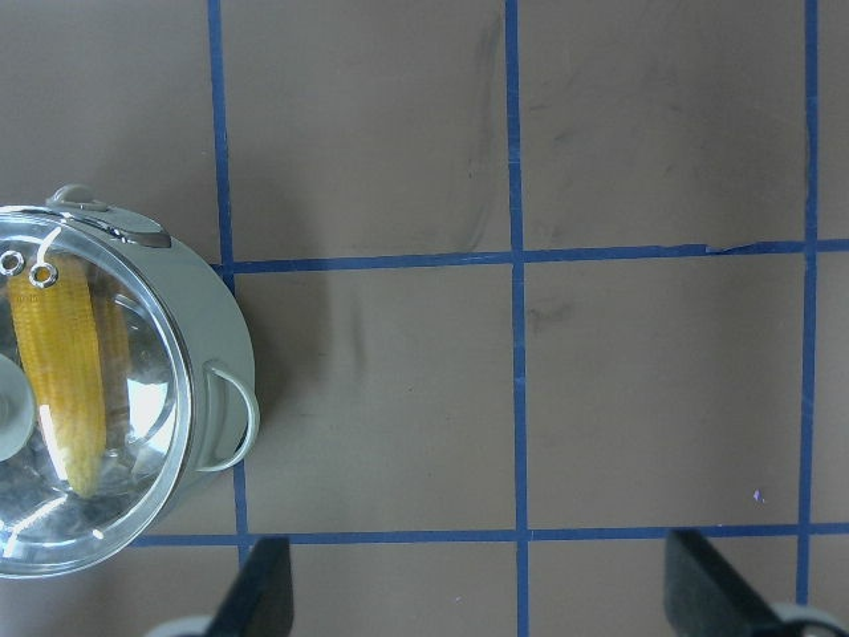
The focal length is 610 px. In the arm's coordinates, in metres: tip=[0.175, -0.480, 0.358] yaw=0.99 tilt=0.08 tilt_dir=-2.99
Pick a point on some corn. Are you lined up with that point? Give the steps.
Corn: at (60, 385)
Where the gripper would land: (465, 371)
Error right in the image ≈ -0.290 m
Error up in the image ≈ 0.007 m (measured parallel to the ground, though from here the point appears below the landing spot)
Image right, in the arm's axes = (cos(yaw), sin(yaw)) = (cos(0.99), sin(0.99)) = (0.549, 0.836)
Image up, in the arm's axes = (-sin(yaw), cos(yaw)) = (-0.836, 0.549)
Move = error right × image right + error up × image up = -0.290 × (0.549, 0.836) + 0.007 × (-0.836, 0.549) = (-0.165, -0.239) m
Target = tip + move = (0.175, -0.480) + (-0.165, -0.239) = (0.010, -0.719) m
Distance to move = √((-0.165)² + (-0.239)²) = 0.290 m
Lined up (within 0.02 m)? 0.290 ≥ 0.02, so no
